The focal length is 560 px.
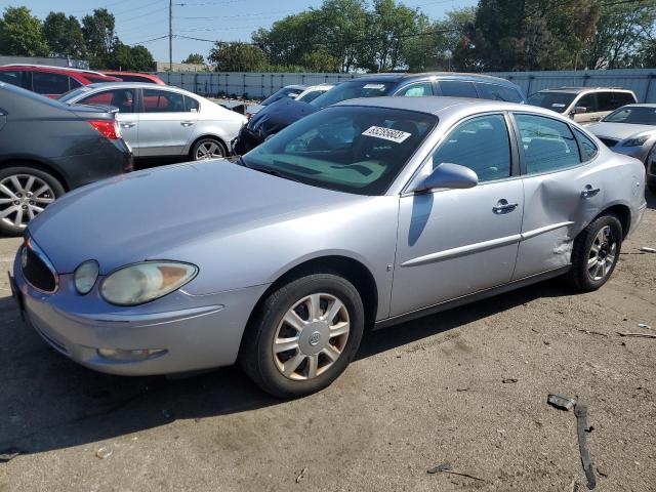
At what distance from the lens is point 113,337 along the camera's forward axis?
243 cm

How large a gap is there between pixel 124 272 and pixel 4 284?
2313 millimetres

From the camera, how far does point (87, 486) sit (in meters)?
2.28

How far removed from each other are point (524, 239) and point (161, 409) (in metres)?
2.56

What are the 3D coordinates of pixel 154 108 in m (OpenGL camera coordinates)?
(-2.65, 2.10, -8.58)

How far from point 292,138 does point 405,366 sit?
5.87ft

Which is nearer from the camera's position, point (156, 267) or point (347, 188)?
point (156, 267)

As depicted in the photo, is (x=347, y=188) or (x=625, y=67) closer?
(x=347, y=188)

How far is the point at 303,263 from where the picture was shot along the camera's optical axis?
2811 millimetres

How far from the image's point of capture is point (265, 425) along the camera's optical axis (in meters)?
2.75

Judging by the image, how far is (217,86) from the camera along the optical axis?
172ft

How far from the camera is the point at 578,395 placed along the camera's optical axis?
10.5 ft

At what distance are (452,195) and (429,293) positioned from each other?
609mm

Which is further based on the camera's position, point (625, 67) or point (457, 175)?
point (625, 67)

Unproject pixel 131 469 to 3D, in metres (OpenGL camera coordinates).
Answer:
(-0.84, -0.95, -2.39)

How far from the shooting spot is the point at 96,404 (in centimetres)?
282

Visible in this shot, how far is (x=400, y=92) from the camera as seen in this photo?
7488mm

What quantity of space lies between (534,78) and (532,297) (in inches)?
1074

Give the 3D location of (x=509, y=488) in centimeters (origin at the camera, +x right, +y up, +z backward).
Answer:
(79, -105, -244)

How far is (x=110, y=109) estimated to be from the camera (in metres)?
6.12

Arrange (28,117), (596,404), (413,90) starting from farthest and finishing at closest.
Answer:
(413,90), (28,117), (596,404)

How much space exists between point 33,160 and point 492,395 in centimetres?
453

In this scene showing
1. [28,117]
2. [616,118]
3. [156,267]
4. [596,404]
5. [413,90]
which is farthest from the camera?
[616,118]
